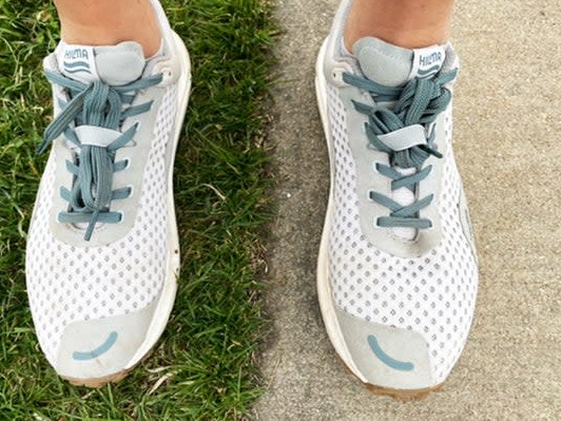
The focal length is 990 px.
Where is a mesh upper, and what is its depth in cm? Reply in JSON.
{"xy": [401, 279], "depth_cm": 62.9}
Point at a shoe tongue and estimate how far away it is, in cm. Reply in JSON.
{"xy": [397, 61], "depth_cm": 61.2}
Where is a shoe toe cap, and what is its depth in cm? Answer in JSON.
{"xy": [385, 353], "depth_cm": 62.6}
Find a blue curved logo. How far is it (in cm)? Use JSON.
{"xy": [387, 357], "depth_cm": 62.6}
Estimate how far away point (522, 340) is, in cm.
69.4
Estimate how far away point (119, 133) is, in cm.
64.5
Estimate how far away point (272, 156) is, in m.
0.74
